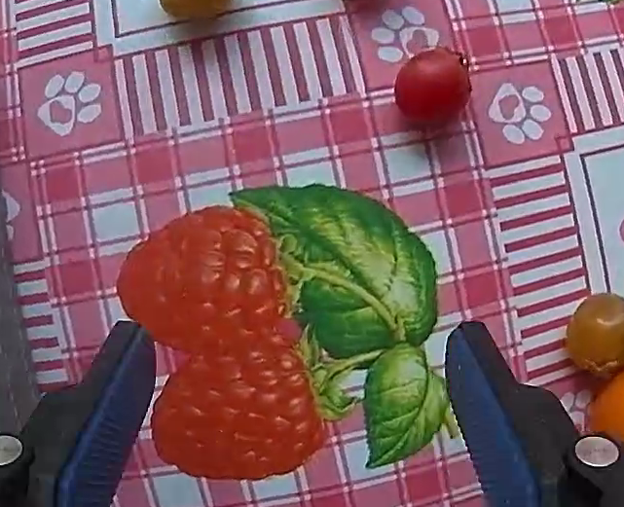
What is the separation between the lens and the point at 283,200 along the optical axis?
16.1cm

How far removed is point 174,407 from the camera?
158 millimetres

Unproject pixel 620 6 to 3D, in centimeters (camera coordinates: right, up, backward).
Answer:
(10.3, 7.8, -16.7)

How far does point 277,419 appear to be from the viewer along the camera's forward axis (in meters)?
0.160

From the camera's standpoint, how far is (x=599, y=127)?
0.167m

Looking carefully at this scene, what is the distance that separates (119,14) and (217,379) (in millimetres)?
107

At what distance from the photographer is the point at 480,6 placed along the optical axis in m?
0.166

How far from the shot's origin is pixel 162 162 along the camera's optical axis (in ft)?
0.522

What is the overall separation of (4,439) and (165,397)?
0.270 ft

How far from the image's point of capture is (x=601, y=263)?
0.167m

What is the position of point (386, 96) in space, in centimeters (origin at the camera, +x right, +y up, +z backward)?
(2.1, 4.3, -16.3)

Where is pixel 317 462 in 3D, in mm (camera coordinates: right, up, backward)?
(2, -58, -161)

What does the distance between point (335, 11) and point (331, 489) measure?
0.447ft

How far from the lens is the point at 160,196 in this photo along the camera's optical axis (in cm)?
15.9

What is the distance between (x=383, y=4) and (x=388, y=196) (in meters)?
0.056

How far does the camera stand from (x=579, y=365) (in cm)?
15.5

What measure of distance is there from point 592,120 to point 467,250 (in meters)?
0.058

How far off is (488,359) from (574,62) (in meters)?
0.112
